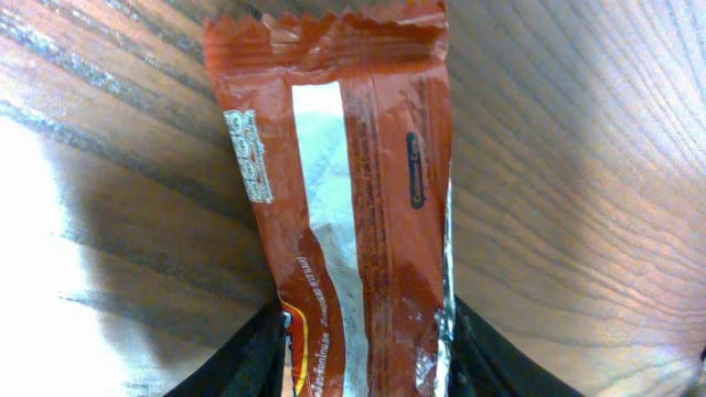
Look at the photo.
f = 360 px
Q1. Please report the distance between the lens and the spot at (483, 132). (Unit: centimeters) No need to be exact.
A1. I'd say 11 cm.

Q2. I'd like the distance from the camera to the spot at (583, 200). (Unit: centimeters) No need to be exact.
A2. Estimated at 15 cm.

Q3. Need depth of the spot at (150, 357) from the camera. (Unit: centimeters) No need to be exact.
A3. Maybe 8 cm.

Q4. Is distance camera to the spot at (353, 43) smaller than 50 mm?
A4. no

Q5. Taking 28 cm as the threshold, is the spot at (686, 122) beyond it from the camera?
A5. no

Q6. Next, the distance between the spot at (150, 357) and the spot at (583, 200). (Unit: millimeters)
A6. About 165 mm.

